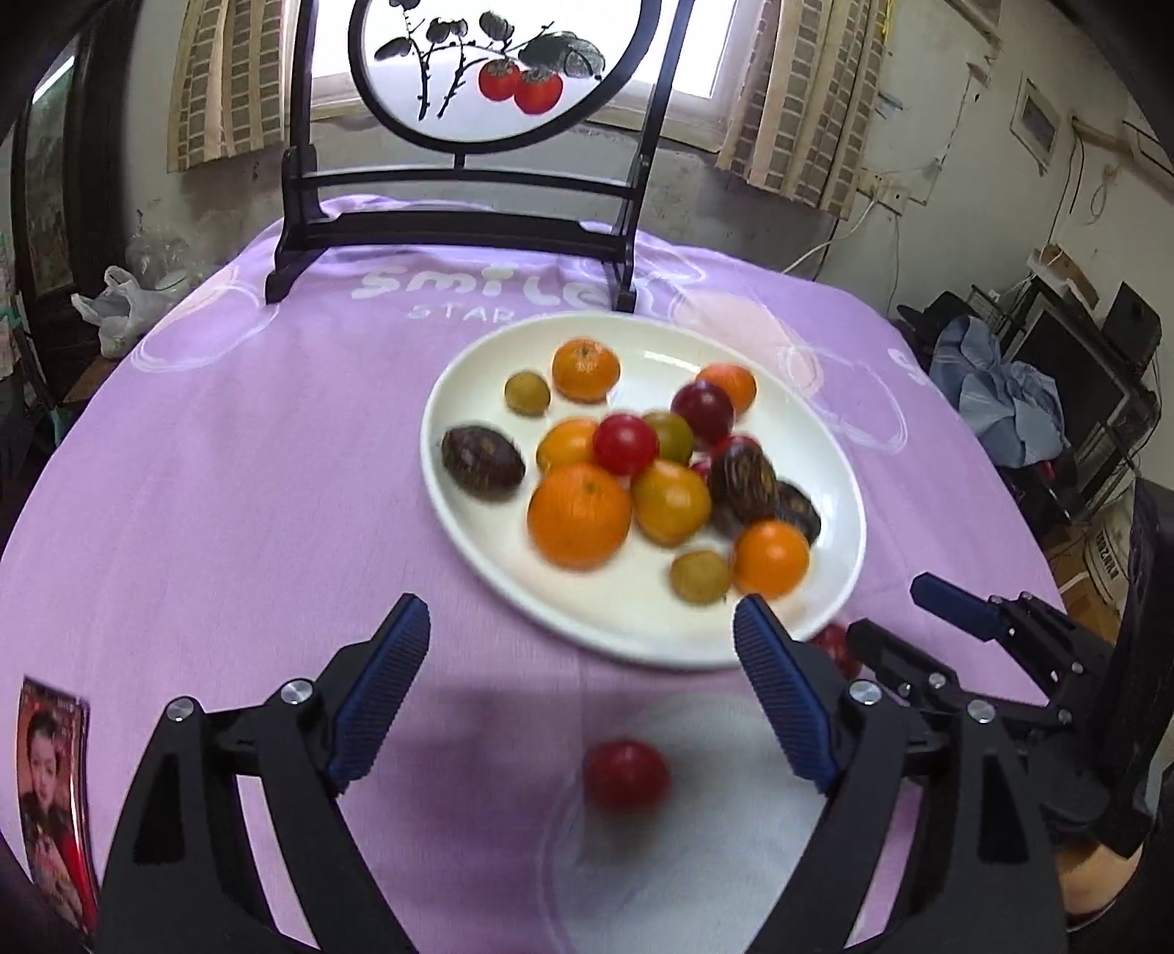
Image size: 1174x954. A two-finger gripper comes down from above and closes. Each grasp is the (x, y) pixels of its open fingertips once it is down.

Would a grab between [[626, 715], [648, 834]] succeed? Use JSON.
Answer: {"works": true}

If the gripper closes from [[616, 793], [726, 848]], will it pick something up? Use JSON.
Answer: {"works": false, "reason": "finger_hits_object"}

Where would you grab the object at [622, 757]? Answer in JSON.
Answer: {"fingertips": [[613, 718], [632, 837]]}

